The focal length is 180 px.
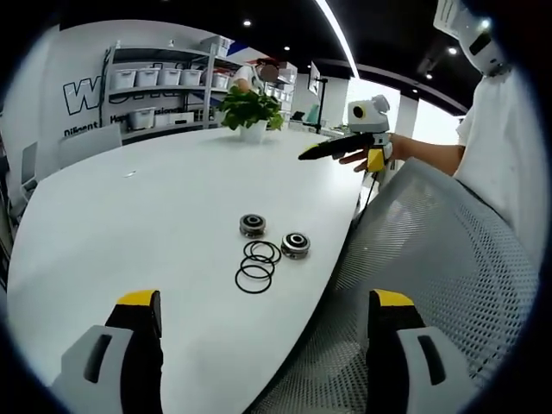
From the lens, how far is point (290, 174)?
54.5 cm

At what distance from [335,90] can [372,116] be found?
5.873m

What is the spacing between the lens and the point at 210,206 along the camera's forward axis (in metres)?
0.337

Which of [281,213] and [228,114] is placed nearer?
[281,213]

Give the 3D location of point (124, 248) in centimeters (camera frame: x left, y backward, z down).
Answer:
(22.4, -20.6, 5.9)

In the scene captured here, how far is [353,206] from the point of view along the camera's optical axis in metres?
0.415

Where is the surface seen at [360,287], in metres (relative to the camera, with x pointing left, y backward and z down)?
(-0.113, -0.201, 0.100)

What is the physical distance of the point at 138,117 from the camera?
1.567 m

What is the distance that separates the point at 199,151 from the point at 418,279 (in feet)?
2.536

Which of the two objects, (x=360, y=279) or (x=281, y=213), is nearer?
(x=360, y=279)

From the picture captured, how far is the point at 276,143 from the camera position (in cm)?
95.6

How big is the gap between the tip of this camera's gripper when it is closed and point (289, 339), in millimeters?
79

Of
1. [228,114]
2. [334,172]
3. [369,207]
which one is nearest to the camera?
[369,207]

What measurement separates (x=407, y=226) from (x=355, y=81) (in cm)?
598.1

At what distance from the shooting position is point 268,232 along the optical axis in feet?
0.969

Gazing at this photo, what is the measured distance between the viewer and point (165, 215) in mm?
293

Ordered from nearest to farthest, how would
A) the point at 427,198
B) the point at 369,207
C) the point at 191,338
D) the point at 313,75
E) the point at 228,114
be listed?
the point at 191,338, the point at 427,198, the point at 369,207, the point at 228,114, the point at 313,75

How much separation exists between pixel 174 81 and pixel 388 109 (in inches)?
94.75

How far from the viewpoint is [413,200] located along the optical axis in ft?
0.735

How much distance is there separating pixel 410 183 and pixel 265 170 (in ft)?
1.333

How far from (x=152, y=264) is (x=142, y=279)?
0.029 meters

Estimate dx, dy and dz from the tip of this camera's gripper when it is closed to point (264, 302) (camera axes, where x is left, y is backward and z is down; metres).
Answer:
(0.012, -0.070, 0.044)

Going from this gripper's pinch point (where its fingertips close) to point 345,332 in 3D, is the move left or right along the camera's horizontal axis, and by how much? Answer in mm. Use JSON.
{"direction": "right", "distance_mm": 76}

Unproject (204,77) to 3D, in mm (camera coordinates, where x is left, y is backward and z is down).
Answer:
(966, -1979, -1907)

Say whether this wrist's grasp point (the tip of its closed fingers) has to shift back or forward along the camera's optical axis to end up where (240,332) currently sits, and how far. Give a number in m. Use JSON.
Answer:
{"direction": "forward", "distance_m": 0.035}

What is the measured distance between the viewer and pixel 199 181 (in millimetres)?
430

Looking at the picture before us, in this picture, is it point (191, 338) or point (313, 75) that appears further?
point (313, 75)
